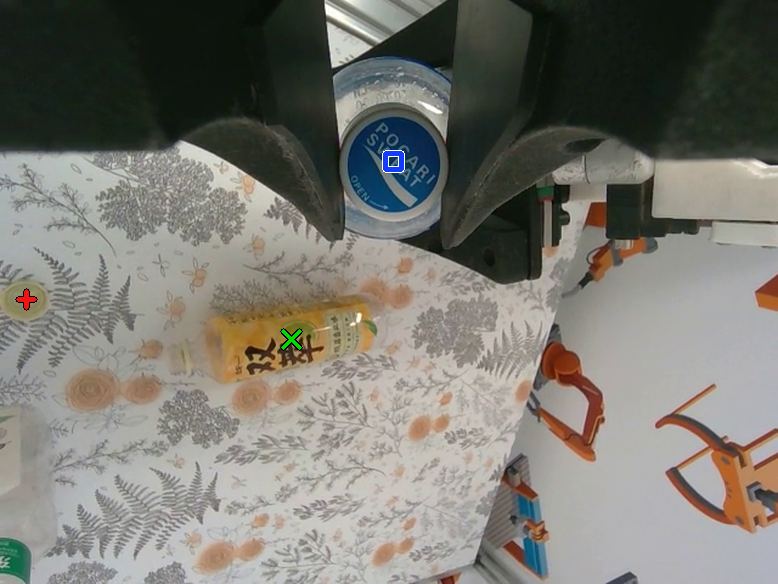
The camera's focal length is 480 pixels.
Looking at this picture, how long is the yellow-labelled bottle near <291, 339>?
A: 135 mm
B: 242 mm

B: 242 mm

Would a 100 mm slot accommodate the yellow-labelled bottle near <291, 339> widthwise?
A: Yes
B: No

A: Yes

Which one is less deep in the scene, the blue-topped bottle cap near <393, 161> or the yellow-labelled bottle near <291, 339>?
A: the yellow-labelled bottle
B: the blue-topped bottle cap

B: the blue-topped bottle cap

